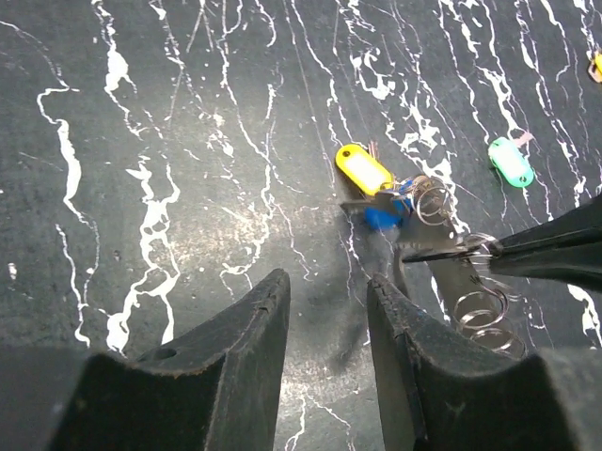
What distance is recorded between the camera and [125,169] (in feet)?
0.844

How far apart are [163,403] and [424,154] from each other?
12.32 inches

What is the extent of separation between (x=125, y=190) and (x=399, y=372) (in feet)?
0.735

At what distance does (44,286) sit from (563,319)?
15.41 inches

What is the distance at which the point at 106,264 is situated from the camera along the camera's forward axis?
24.4 cm

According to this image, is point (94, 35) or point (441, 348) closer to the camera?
point (441, 348)

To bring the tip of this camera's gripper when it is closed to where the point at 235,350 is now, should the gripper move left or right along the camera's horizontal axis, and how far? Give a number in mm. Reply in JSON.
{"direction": "left", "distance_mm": 22}

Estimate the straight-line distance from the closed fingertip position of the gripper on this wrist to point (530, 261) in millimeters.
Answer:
82

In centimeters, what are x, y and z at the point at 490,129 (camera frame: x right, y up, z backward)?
(17.1, 8.7, -35.4)

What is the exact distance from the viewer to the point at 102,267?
243mm

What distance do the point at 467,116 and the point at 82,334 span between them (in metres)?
0.331

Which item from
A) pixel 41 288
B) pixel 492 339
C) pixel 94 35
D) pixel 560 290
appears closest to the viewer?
pixel 492 339

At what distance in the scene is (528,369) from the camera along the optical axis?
1.31 inches

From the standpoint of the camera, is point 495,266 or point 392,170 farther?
point 392,170

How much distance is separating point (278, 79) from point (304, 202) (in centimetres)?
9.3

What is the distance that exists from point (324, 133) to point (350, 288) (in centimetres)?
11.6

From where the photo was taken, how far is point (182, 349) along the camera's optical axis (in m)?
0.077

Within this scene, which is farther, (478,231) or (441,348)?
(478,231)

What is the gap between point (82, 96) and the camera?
0.847 ft

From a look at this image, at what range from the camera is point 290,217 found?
282 mm

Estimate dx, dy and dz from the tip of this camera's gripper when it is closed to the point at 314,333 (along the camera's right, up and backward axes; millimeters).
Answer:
(0, -53, -123)

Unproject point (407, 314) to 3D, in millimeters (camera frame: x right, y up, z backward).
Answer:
(26, -21, -96)

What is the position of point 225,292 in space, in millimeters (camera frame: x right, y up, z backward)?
(-47, -42, -260)

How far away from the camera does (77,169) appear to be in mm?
250

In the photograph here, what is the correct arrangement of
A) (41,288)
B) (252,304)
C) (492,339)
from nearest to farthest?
(252,304) → (492,339) → (41,288)

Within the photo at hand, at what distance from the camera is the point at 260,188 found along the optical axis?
28.0 cm

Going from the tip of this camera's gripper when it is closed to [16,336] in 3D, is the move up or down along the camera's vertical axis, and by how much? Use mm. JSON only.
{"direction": "down", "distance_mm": 40}
